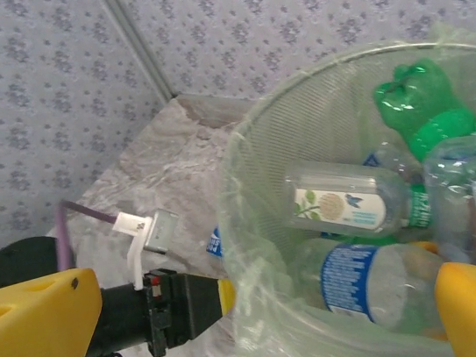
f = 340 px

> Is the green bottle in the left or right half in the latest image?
right
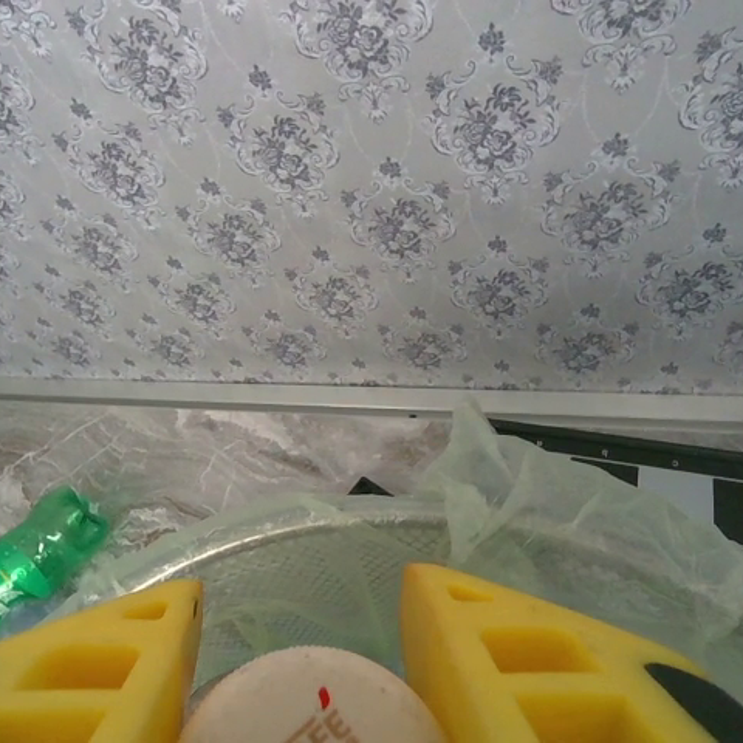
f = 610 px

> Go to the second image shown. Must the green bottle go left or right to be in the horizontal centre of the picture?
right
